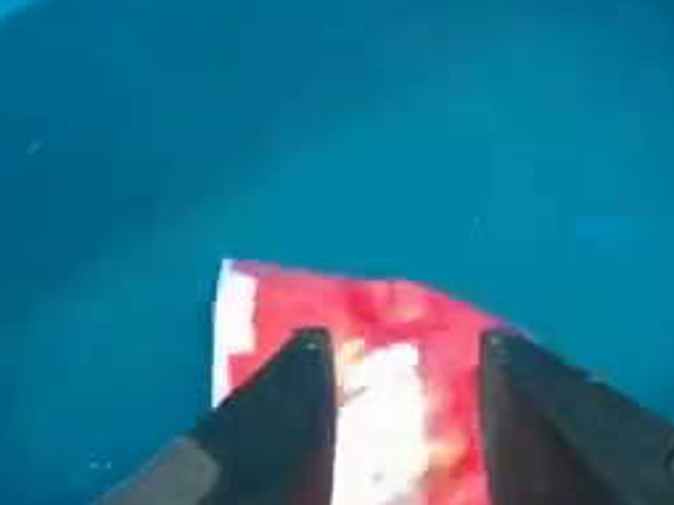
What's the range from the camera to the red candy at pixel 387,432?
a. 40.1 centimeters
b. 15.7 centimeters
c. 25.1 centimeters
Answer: b. 15.7 centimeters
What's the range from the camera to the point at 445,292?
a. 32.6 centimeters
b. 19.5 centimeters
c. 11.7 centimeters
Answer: b. 19.5 centimeters
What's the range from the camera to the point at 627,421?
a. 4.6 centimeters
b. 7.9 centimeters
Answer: b. 7.9 centimeters
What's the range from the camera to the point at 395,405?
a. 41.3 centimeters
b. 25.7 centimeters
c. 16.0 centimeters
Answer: c. 16.0 centimeters
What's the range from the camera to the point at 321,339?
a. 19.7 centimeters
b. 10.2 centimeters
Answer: b. 10.2 centimeters
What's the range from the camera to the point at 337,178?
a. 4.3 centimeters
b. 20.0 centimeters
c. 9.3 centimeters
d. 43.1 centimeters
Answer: b. 20.0 centimeters
